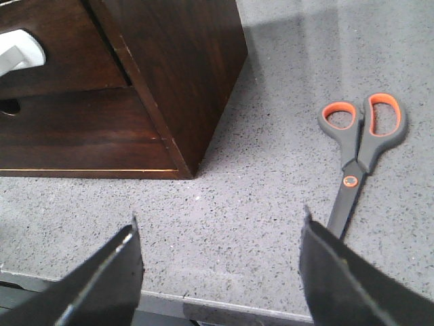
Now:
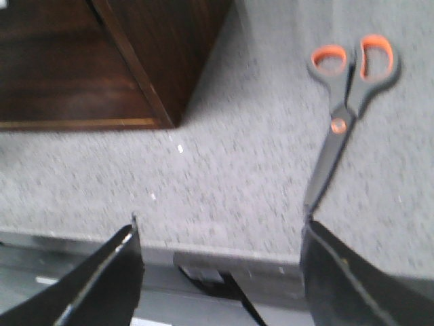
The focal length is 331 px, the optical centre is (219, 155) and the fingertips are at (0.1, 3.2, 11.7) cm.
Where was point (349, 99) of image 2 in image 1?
[360, 154]
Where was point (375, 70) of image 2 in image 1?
[384, 127]
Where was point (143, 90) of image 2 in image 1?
[163, 140]
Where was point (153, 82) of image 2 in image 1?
[173, 134]
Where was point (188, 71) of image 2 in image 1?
[205, 123]
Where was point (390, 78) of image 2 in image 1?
[398, 135]
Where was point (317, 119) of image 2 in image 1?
[329, 173]
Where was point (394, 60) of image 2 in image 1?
[401, 117]
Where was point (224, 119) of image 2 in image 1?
[239, 170]
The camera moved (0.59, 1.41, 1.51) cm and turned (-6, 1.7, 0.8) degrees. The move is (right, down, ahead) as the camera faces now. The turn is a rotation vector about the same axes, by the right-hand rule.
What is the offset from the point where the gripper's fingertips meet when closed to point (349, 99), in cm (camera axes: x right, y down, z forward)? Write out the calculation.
Same point in image 1: (360, 154)
Lens distortion: small
Corrected for the turn = (360, 154) rotated by (6, -1.7, -0.8) degrees = (349, 118)
Shift in y = 118 − 99 = 19 px
Pixels from centre = 118 − 155 = -37 px
Depth = (focal length × move down − pixels from centre × move ahead) ÷ shift = (331 × 1.41 − (-37) × 1.51) ÷ 19 = (466.71 − (-55.87)) ÷ 19 = 522.58 ÷ 19 = 27.5 cm
Right of the camera = (x − centre x) × depth ÷ focal length = (349 − 219) × 27.5 ÷ 331 = 10.8 cm
Down from the camera = (y − centre y) × depth ÷ focal length = (99 − 155) × 27.5 ÷ 331 = -4.7 cm
From the fingertips = (right, down, depth) − fingertips = (10.8, -4.7, 27.5) − (0.1, 3.2, 11.7) = (10.7, -7.9, 15.8) cm
Between the fingers? no
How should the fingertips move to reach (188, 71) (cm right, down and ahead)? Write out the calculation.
Same point in image 1: (205, 123)
Lens distortion: small
Corrected for the turn = (205, 123) rotated by (6, -1.7, -0.8) degrees = (194, 88)
Shift in y = 88 − 71 = 17 px
Pixels from centre = 88 − 155 = -67 px
Depth = (focal length × move down − pixels from centre × move ahead) ÷ shift = (331 × 1.41 − (-67) × 1.51) ÷ 17 = (466.71 − (-101.17)) ÷ 17 = 567.88 ÷ 17 = 33.4 cm
Right of the camera = (x − centre x) × depth ÷ focal length = (188 − 219) × 33.4 ÷ 331 = -3.1 cm
Down from the camera = (y − centre y) × depth ÷ focal length = (71 − 155) × 33.4 ÷ 331 = -8.5 cm
From the fingertips = (right, down, depth) − fingertips = (-3.1, -8.5, 33.4) − (0.1, 3.2, 11.7) = (-3.2, -11.7, 21.7) cm
Between the fingers? no
